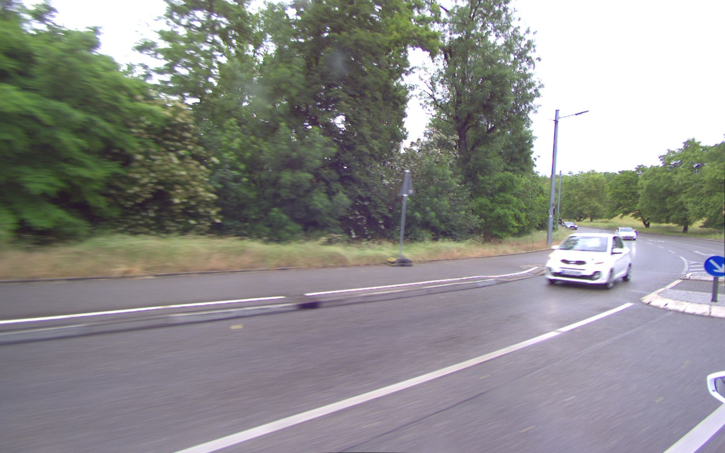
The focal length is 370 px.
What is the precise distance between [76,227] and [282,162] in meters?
6.75

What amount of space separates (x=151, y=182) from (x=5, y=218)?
4.15 m

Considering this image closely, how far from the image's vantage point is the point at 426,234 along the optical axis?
58.8 feet

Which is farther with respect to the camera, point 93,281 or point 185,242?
point 185,242

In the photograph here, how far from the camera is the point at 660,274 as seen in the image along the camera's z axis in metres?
12.4

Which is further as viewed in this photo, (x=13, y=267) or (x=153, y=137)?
(x=153, y=137)

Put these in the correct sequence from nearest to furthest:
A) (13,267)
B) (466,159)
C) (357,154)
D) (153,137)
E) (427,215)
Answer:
1. (13,267)
2. (153,137)
3. (357,154)
4. (427,215)
5. (466,159)

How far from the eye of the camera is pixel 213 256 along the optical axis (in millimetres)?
8864

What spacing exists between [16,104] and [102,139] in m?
3.46

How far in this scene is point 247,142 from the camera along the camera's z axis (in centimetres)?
1418

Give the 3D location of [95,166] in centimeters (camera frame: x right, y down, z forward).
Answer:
(-673, -151, 927)

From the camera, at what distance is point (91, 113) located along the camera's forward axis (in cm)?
897

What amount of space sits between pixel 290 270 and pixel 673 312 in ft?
26.7

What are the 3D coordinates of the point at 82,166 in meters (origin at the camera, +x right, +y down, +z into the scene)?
(-6.84, -1.46, 9.01)

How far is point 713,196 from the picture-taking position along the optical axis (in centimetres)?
4268

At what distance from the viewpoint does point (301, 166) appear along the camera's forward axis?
1382 cm

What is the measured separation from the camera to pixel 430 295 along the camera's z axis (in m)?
8.47

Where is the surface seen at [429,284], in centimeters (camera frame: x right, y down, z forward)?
(154, 128, 894)

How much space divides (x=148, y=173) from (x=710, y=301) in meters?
14.2

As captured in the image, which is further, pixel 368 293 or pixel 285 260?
pixel 285 260

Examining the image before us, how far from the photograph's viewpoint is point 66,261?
23.9ft

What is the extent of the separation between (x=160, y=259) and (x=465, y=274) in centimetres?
776

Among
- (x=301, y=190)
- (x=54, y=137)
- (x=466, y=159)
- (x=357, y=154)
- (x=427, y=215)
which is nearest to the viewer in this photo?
(x=54, y=137)
